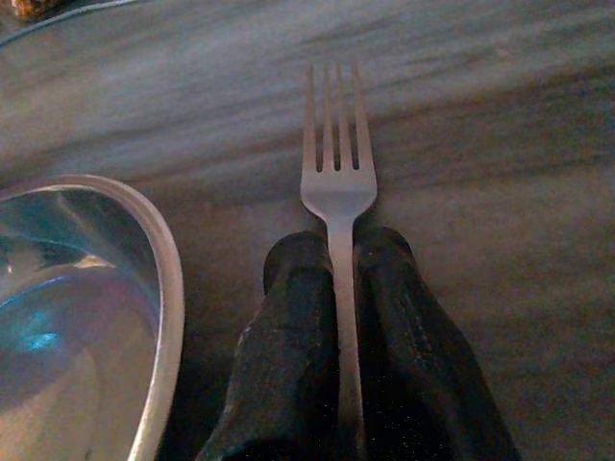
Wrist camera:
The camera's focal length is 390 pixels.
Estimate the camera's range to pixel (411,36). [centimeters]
16.0 centimeters
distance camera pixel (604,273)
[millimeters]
89 millimeters
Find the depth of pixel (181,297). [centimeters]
8.5 centimeters
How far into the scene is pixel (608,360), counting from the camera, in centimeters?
7.9 centimeters
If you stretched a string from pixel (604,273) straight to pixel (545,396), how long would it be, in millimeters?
33 millimeters
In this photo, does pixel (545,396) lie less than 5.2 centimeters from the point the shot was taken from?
no
